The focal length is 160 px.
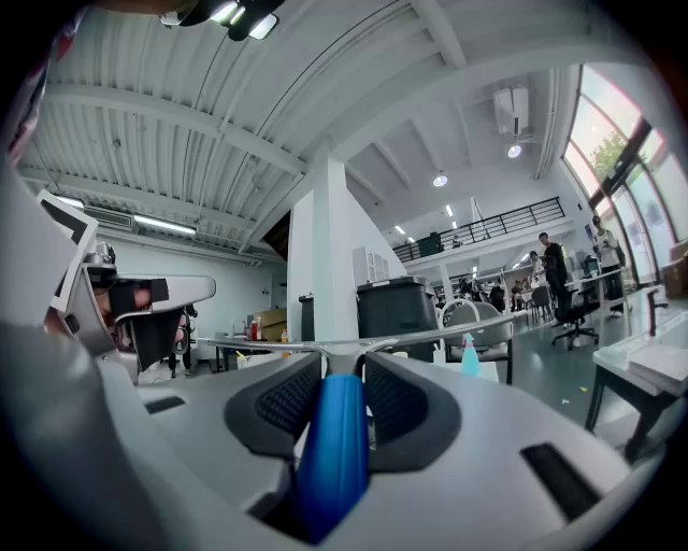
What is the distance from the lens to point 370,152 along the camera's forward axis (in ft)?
15.134

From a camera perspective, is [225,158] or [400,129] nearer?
[225,158]

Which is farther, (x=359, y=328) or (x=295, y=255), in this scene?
(x=295, y=255)

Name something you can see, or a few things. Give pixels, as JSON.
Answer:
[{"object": "blue handle", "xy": [335, 453]}, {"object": "blade", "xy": [429, 334]}]

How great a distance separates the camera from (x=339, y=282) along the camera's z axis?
1.091 metres

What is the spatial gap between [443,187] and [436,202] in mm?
669

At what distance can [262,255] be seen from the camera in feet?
12.042

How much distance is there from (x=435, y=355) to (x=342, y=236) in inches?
38.79

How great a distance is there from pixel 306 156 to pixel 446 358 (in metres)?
2.436

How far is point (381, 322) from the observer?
1099 millimetres

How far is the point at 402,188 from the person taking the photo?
20.395 ft

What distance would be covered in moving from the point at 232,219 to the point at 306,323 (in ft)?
7.710

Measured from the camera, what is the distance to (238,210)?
2.397 meters

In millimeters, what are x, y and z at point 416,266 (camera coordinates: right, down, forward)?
(2630, -259, 5571)

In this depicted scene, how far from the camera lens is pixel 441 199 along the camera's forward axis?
5.301 metres

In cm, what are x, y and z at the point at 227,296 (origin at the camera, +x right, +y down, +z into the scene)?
(-275.7, 54.4, 334.2)

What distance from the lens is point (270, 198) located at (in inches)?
85.16

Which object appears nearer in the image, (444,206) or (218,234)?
(218,234)
